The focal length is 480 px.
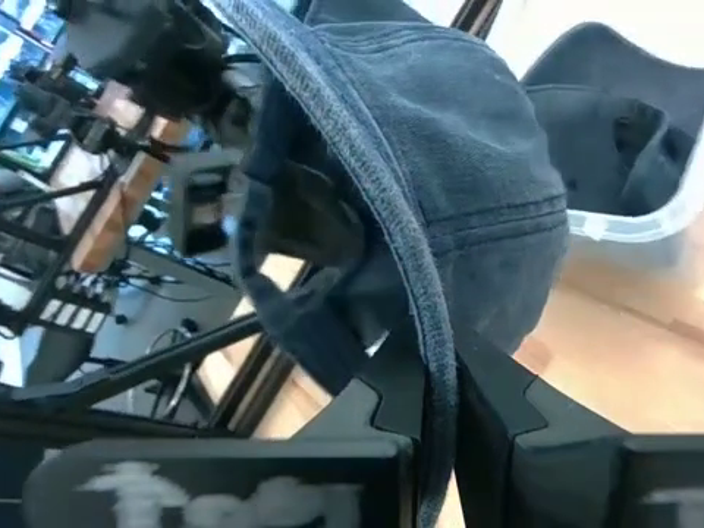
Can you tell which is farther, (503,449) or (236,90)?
(236,90)

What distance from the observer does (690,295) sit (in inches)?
13.21

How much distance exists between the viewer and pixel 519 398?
6.7 cm

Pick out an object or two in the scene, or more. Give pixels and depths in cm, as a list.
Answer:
- cap (412, 132): 11.4 cm

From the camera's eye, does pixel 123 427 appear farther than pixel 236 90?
Yes

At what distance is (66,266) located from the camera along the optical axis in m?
1.583

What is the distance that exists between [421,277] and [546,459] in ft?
0.119

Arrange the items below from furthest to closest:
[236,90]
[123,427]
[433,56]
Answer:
[123,427] → [236,90] → [433,56]

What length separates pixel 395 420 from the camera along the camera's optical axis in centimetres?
6.3

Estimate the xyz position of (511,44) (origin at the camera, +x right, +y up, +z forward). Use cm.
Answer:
(19.5, 26.8, 56.6)

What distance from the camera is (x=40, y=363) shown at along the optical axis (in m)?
1.724

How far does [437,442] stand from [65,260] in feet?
5.767

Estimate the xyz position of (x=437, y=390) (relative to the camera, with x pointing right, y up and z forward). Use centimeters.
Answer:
(1.5, -2.2, 8.1)

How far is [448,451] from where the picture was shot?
3.27 inches

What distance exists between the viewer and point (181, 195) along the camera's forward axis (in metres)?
0.240

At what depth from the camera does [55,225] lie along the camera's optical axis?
1.697 meters

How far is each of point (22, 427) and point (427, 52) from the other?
50.3 centimetres

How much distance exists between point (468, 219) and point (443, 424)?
2.21 inches
